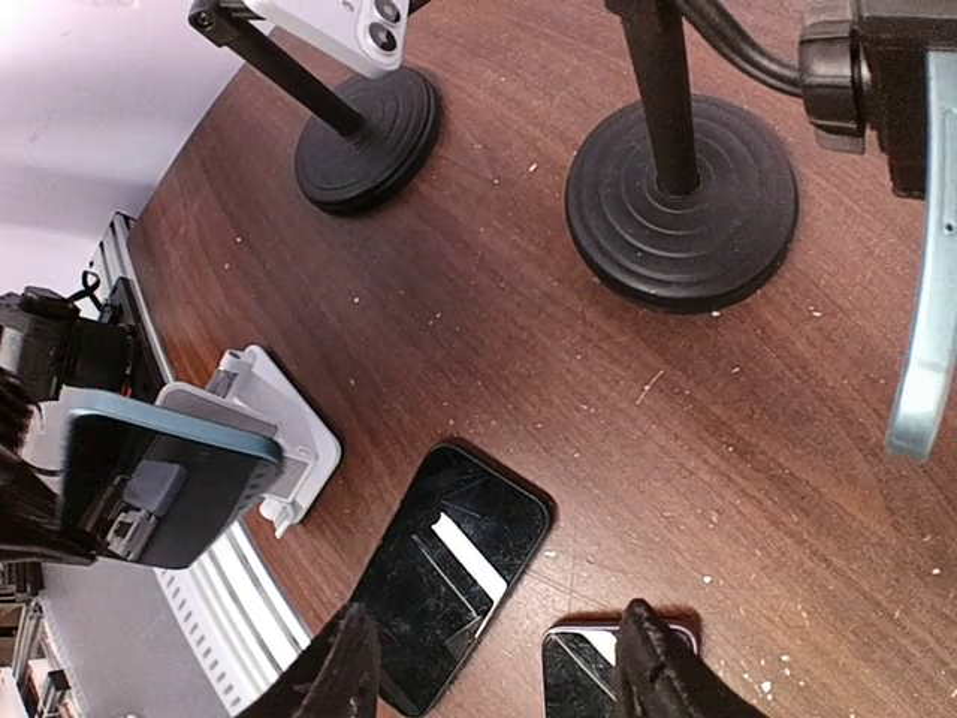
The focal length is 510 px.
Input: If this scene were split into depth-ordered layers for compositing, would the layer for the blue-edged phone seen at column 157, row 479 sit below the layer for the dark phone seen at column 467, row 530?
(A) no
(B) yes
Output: A
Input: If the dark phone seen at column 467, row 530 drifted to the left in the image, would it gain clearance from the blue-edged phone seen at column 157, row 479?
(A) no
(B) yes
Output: A
